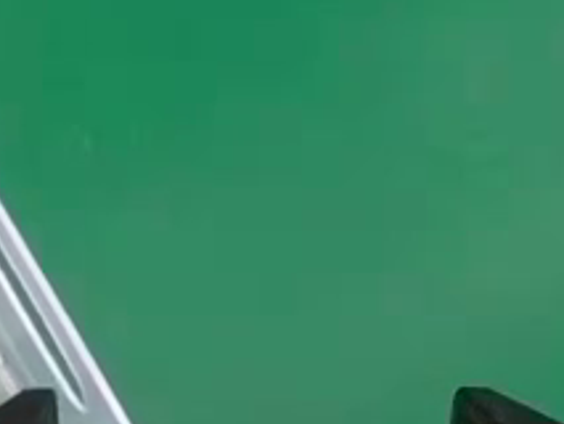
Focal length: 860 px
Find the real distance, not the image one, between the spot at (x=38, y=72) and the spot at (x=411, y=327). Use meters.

Roughly 0.142 meters

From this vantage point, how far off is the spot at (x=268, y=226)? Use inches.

Roughly 10.7 inches

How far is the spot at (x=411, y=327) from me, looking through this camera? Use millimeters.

Roughly 271 millimeters

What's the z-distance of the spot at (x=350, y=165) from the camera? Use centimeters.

Roughly 28.7 centimeters

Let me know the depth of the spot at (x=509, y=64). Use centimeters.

Roughly 31.8 centimeters

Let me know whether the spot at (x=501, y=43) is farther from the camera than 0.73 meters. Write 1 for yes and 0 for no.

0

